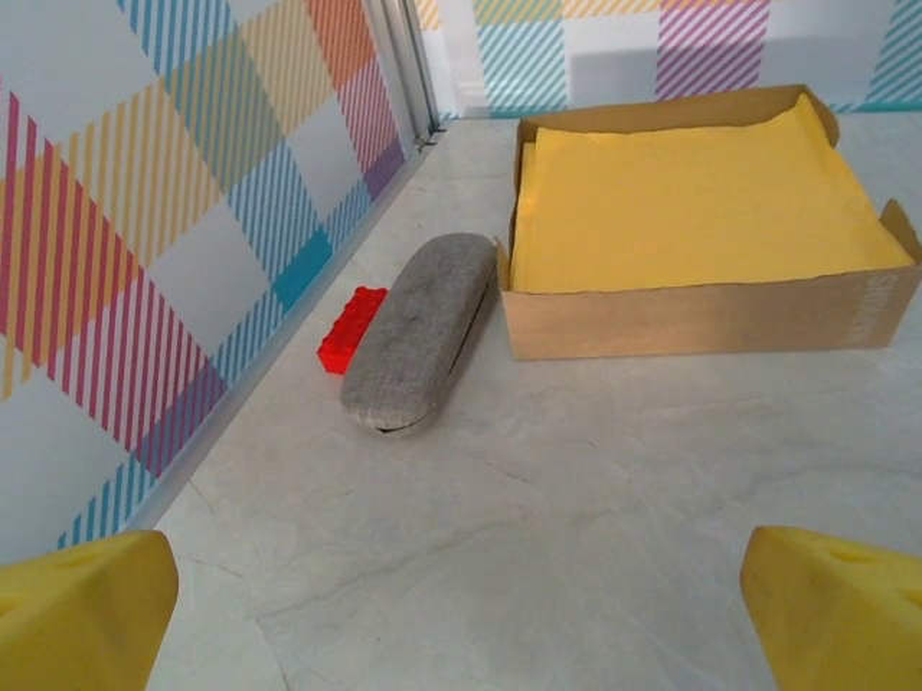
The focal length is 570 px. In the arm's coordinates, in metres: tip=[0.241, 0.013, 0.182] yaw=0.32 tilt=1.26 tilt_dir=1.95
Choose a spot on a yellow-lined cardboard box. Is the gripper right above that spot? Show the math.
Yellow-lined cardboard box: pixel (846, 310)
Spot straight below the gripper: below the image
Error right in the image ≈ 0.182 m
Error up in the image ≈ 0.176 m
Image right, in the arm's axes = (cos(yaw), sin(yaw)) = (cos(0.32), sin(0.32)) = (0.949, 0.315)
Image up, in the arm's axes = (-sin(yaw), cos(yaw)) = (-0.315, 0.949)
Move = error right * image right + error up * image up = 0.182 * (0.949, 0.315) + 0.176 * (-0.315, 0.949) = (0.117, 0.224) m
New position = tip + move = (0.241, 0.013) + (0.117, 0.224) = (0.358, 0.237) m
Distance to move = sqrt(0.117^2 + 0.224^2) = 0.253 m
Lined up (within 0.02 m)? 0.253 >= 0.02, so no
